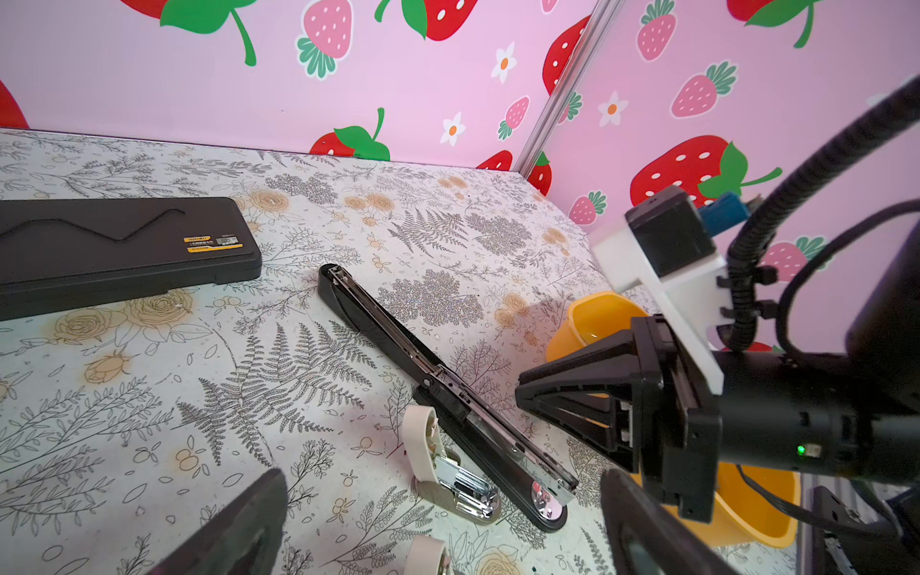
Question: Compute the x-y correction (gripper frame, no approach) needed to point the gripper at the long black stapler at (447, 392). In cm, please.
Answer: 0.3 right and 9.5 down

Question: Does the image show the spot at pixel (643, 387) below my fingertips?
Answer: no

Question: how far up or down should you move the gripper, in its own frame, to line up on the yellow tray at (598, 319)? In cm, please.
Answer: 12.7 down

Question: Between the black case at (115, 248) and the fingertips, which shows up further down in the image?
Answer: the fingertips

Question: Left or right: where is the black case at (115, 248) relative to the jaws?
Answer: left

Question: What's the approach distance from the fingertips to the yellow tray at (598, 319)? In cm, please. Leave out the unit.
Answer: 31.4

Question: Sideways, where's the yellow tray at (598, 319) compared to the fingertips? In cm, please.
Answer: 20.9 right

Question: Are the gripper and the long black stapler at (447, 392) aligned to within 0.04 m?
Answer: no

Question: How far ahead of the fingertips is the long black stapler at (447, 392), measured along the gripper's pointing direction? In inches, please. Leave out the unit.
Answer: 5.7

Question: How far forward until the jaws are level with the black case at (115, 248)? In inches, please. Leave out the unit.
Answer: 6.8

